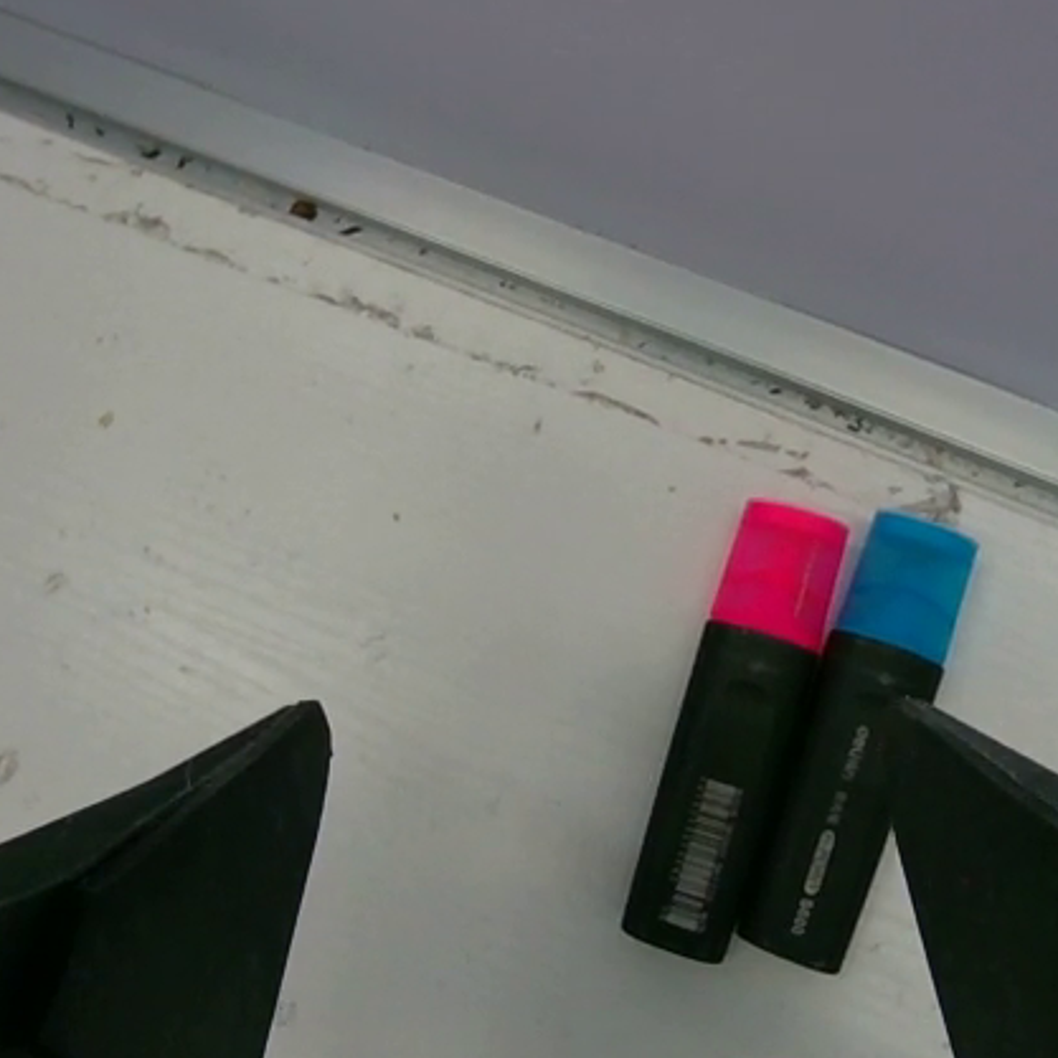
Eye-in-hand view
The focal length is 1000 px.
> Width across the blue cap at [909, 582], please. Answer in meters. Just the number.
0.024
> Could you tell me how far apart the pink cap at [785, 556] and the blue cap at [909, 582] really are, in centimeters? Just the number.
2.9
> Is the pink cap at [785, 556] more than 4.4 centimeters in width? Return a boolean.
false
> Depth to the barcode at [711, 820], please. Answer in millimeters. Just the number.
222
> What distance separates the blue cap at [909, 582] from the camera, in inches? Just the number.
9.1
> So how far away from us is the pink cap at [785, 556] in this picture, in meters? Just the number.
0.234
